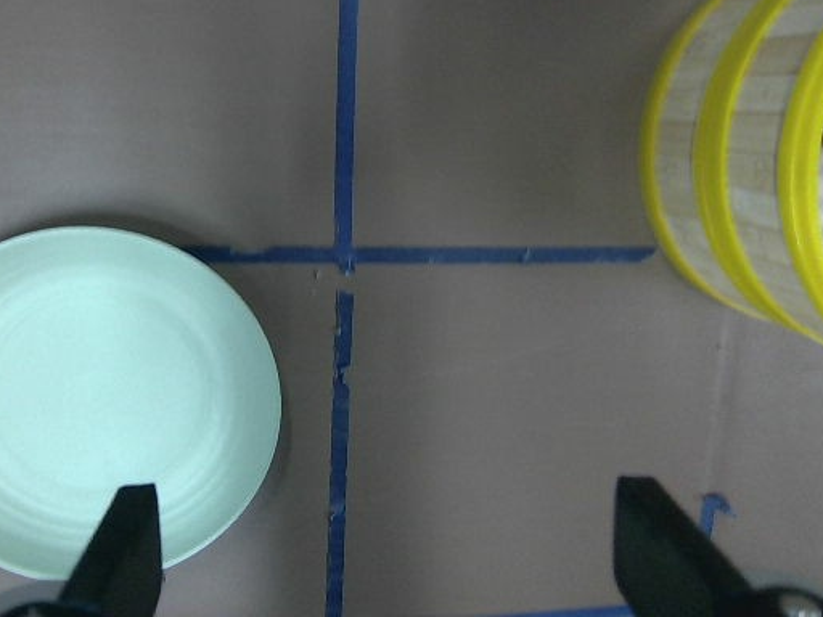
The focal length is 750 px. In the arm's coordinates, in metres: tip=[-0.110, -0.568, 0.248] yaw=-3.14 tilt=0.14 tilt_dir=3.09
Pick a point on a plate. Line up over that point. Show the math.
Plate: pixel (82, 363)
Spot straight below the gripper: (286, 281)
Error right in the picture ≈ -0.114 m
Error up in the picture ≈ -0.041 m
Picture right, in the arm's axes = (cos(yaw), sin(yaw)) = (cos(-3.14), sin(-3.14)) = (-1.000, -0.002)
Picture up, in the arm's axes = (-sin(yaw), cos(yaw)) = (0.002, -1.000)
Move = error right × picture right + error up × picture up = -0.114 × (-1.000, -0.002) + (-0.041) × (0.002, -1.000) = (0.114, 0.041) m
Goal = tip + move = (-0.110, -0.568) + (0.114, 0.041) = (0.004, -0.527) m
Length of the move = √(0.114² + 0.041²) = 0.121 m
Lined up already (within 0.02 m)? 0.121 ≥ 0.02, so no
